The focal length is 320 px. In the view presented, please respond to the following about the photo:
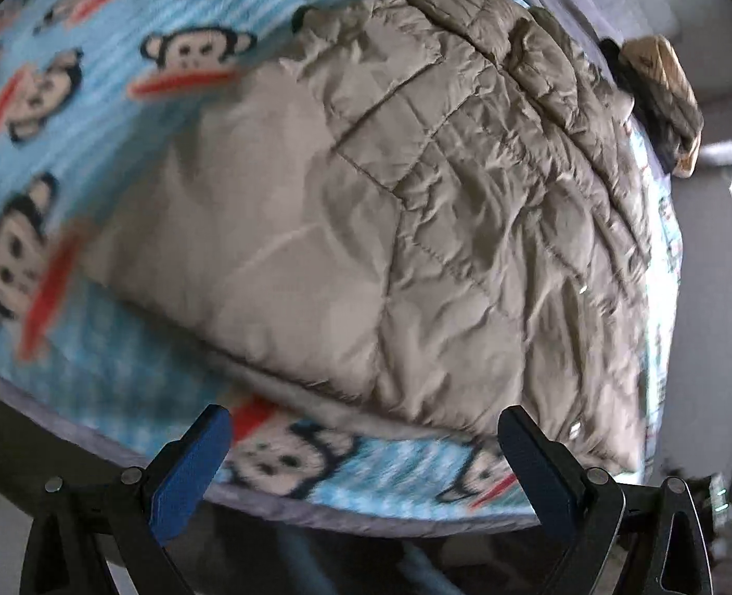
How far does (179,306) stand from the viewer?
8.9 centimetres

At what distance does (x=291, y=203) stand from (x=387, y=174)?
0.186ft

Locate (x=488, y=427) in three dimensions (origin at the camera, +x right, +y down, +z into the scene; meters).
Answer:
(0.063, 0.066, 0.147)

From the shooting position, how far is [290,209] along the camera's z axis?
0.117 metres

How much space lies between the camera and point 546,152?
21.6cm

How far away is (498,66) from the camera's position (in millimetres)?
228

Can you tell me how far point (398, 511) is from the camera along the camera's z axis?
157 millimetres

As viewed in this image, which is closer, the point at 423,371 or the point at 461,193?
the point at 423,371

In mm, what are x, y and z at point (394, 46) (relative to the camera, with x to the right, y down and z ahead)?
(19, -172, 170)

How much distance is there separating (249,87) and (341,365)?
122 millimetres

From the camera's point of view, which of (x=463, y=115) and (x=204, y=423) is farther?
(x=463, y=115)

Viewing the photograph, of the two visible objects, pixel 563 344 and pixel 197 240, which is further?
pixel 563 344

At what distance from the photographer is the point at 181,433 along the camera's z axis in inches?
4.42

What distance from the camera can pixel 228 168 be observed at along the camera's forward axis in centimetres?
10.5

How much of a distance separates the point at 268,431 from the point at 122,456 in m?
0.076

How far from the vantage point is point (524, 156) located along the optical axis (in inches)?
8.26

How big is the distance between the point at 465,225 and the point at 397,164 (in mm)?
49

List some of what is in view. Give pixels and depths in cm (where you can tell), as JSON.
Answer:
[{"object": "taupe quilted puffer coat", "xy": [363, 210], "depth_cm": 13.7}, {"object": "light-blue monkey-print blanket", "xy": [102, 116]}]
